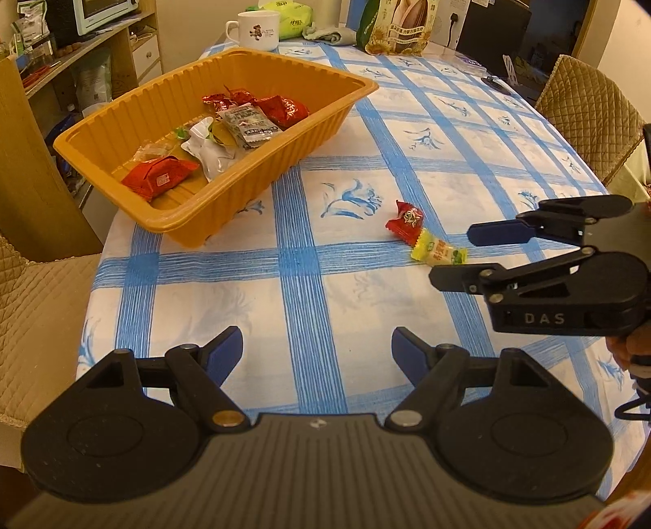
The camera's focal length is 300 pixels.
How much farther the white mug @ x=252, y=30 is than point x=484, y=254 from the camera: 199 millimeters.
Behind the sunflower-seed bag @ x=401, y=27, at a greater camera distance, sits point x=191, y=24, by 439 millimeters.
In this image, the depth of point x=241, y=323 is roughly 189 millimeters.
